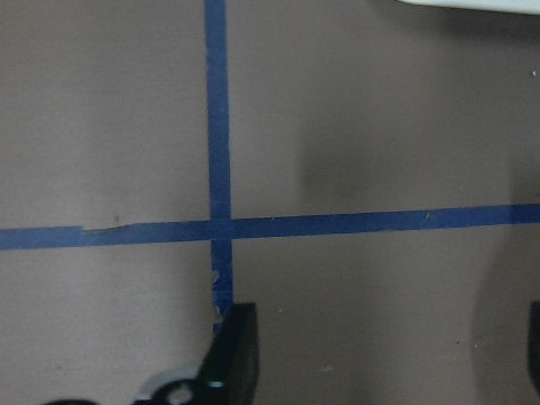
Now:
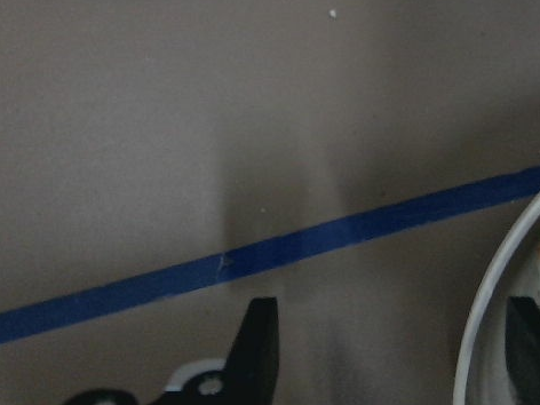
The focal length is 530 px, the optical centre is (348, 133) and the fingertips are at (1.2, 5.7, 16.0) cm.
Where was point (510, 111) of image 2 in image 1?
out of view
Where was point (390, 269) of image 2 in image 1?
[529, 245]
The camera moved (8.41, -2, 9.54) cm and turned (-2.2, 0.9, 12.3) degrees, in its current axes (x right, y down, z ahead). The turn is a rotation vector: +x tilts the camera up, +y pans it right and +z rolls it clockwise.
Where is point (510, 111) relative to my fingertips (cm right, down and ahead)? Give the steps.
In image 1: out of view, so can't triangulate
Depth by eye ≈ 18.1 cm
Right of the camera = (x − centre x) × depth ÷ focal length = (510 − 348) × 18.1 ÷ 530 = 5.5 cm
Down from the camera = (y − centre y) × depth ÷ focal length = (111 − 133) × 18.1 ÷ 530 = -0.8 cm
From the fingertips = (right, down, depth) − fingertips = (5.5, -0.8, 18.1) − (1.2, 5.7, 16.0) = (4.3, -6.5, 2.1) cm
Is that point where the fingertips would close? no
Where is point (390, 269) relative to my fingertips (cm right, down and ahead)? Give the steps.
In image 1: (529, 245)
Lens distortion: small
With the camera's turn undone = (529, 245) rotated by (2.2, -0.9, -12.3) degrees = (536, 184)
Disparity in x = 536 − 390 = 146 px
Pixels from centre = 536 − 348 = 188 px
Depth = (focal length × move right − pixels from centre × move ahead) ÷ disparity = (530 × 8.41 − 188 × 9.54) ÷ 146 = (4457.3 − 1793.52) ÷ 146 = 2663.78 ÷ 146 = 18.2 cm
Right of the camera = (x − centre x) × depth ÷ focal length = (390 − 348) × 18.2 ÷ 530 = 1.4 cm
Down from the camera = (y − centre y) × depth ÷ focal length = (269 − 133) × 18.2 ÷ 530 = 4.7 cm
From the fingertips = (right, down, depth) − fingertips = (1.4, 4.7, 18.2) − (1.2, 5.7, 16.0) = (0.2, -1.0, 2.2) cm
Is that point where the fingertips would close? no
